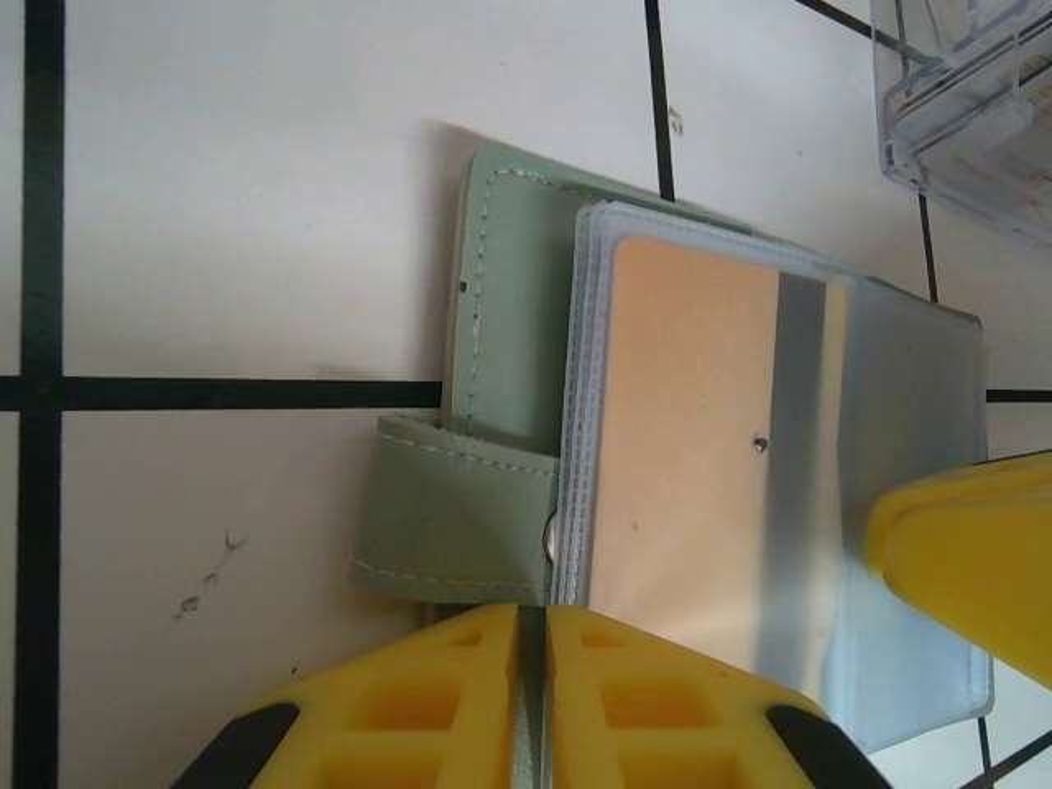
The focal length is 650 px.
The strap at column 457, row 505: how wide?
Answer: 2.5 cm.
